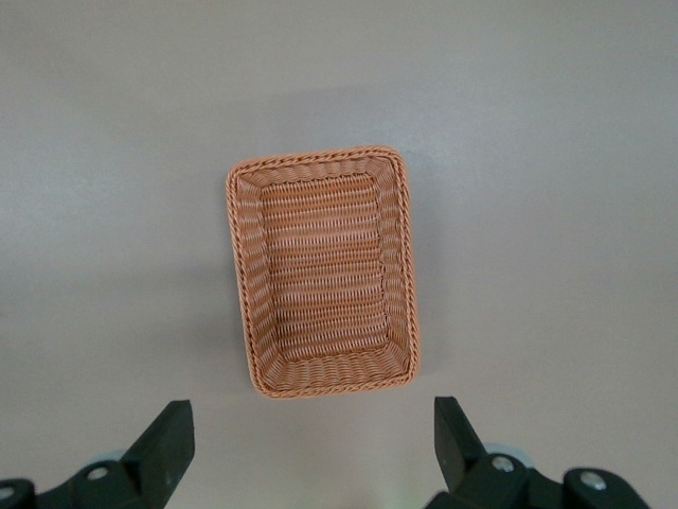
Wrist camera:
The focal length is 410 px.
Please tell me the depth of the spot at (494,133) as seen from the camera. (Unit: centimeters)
59.7 centimeters from the camera.

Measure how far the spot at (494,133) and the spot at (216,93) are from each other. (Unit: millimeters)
approx 408 millimeters

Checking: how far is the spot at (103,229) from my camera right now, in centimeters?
It's 62.0 centimeters away.

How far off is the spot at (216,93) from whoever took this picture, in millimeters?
I'd say 592 millimeters.

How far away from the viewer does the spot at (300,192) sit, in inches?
About 23.9 inches from the camera.

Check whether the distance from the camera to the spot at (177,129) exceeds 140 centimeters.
No.

